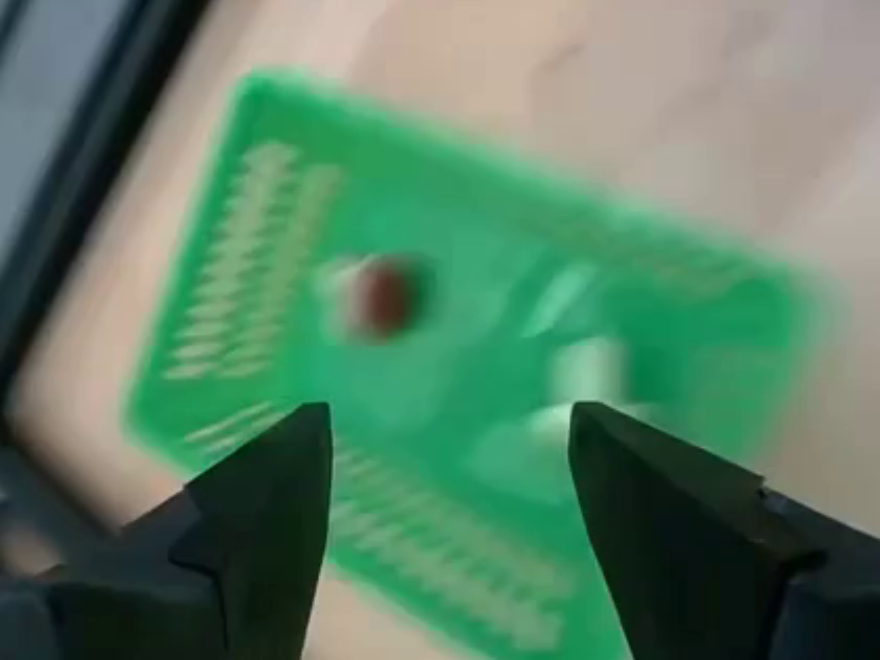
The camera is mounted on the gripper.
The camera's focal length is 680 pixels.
Work out how far left or right the green basket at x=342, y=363 is from the claw. In m, please. Reply in plain English. Centering the tool tip on the green basket calls for a sideways translation of 0.027m left.
How far must I push the gripper forward so the fingertips line up with the green basket? In m, please. Reply in plain English. Moving straight along its axis, the tool tip reaches the level of the green basket after 0.121m.
